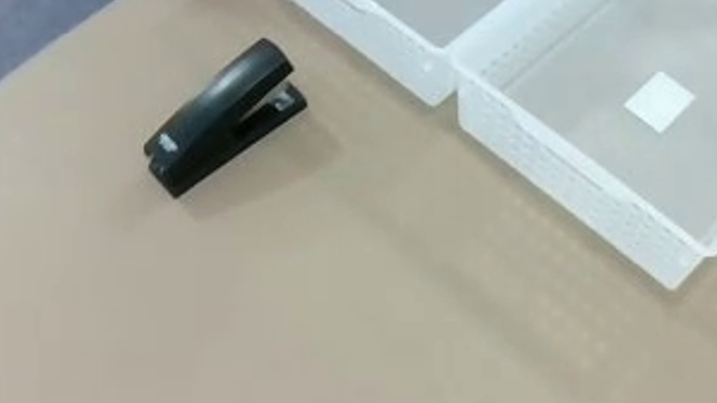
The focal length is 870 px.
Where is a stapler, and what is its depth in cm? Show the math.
Pixel: (226, 116)
Opposite edges: (149, 167), (290, 67)
Apparent size = √((290 - 149)² + (167 - 67)²) = 173 px
Actual size ≈ 11.6 cm
Distance = focal length · actual size / apparent size = 870 · 11.6 / 173 = 58.3 cm
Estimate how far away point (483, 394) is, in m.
0.522
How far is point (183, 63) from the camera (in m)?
0.638
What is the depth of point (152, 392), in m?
0.507
